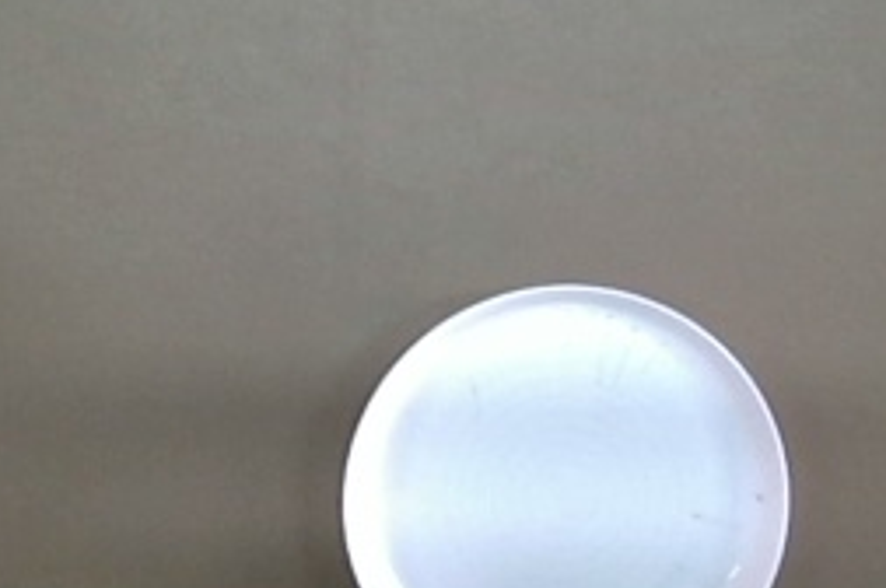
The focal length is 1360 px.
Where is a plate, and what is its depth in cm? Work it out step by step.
Pixel: (569, 477)
Edge pixels: (344, 504), (786, 504)
Apparent size = 786 - 344 = 442 px
Real size ~ 18.4 cm
Depth = focal length * real size / apparent size = 1360 * 18.4 / 442 = 56.6 cm
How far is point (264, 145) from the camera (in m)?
0.566
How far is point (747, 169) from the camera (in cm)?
56.7
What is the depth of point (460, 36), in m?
0.561
